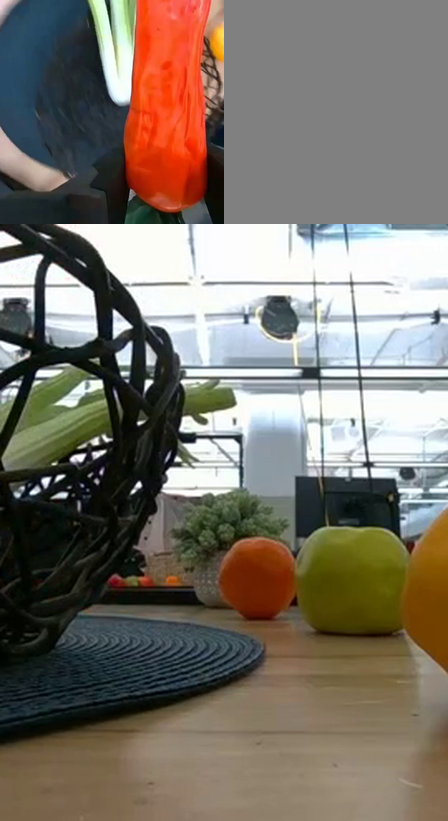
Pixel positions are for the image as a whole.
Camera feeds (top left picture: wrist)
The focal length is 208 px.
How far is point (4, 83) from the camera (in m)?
0.325
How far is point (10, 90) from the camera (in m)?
0.331
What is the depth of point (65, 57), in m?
0.343
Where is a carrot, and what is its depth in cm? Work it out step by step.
Location: (167, 103)
Endpoints: (130, 101), (204, 103)
Span in the image = √((204 − 130)² + (103 − 101)²) = 74 px
True span ≈ 3.0 cm
Distance from the camera = focal length × true span ÷ span in the image = 208 × 3.0 ÷ 74 = 8.4 cm
